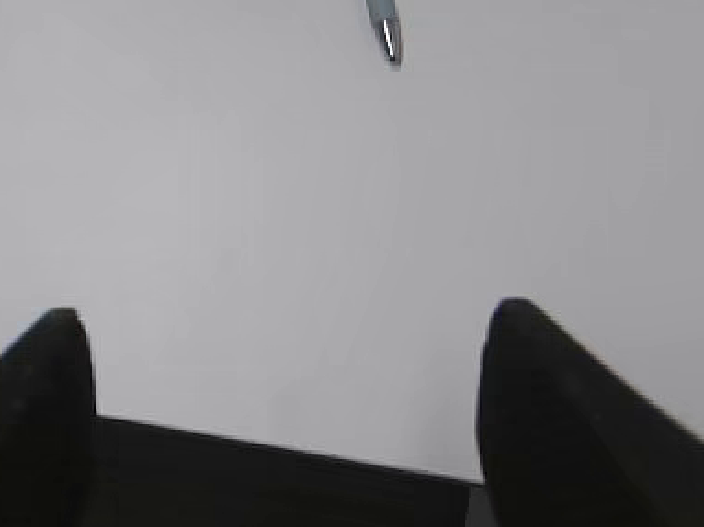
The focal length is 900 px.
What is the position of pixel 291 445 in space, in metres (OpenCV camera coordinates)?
(-0.021, 0.061, 0.311)

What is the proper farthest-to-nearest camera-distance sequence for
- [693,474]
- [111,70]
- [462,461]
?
[111,70] > [462,461] > [693,474]

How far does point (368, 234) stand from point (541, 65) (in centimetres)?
9.9

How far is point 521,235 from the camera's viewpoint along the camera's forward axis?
33.5 cm

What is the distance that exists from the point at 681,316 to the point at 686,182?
0.051 m

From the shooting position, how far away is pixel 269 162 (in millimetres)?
342

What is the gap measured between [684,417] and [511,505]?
0.226 metres

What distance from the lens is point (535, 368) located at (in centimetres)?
10.2

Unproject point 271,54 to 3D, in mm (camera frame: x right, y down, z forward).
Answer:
(-32, -84, 356)

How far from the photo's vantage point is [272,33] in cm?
35.8

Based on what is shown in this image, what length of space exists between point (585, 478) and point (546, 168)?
26.4 centimetres

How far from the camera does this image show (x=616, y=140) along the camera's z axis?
347 millimetres

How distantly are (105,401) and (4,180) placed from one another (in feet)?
0.312

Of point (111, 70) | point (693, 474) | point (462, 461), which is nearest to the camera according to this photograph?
point (693, 474)

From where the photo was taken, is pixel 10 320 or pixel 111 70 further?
pixel 111 70

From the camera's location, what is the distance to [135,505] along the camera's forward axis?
3.252ft

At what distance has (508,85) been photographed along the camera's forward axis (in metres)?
0.353

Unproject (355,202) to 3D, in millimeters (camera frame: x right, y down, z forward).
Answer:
(1, -23, 337)

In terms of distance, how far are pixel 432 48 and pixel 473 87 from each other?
0.076 ft

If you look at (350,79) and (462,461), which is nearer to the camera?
(462,461)

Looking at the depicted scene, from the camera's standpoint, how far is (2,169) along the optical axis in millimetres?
339

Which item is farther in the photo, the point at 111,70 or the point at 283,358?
the point at 111,70

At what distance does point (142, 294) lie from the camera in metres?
0.326
